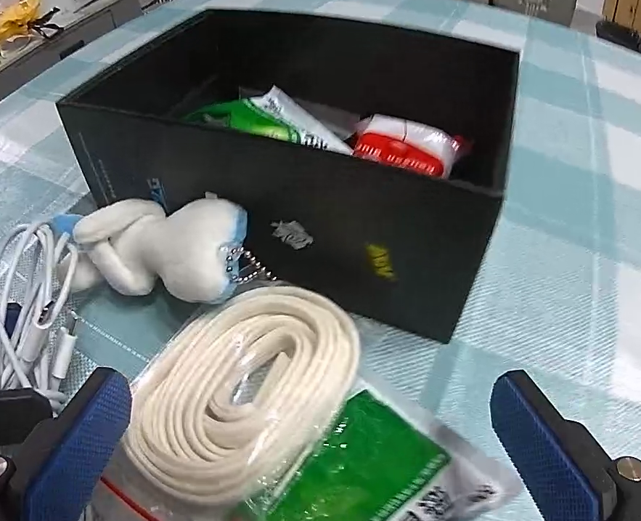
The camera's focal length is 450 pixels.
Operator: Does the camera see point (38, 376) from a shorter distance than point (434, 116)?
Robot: yes
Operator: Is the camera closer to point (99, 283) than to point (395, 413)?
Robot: no
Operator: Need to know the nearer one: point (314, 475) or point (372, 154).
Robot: point (314, 475)
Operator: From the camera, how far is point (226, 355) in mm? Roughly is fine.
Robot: 137 millimeters
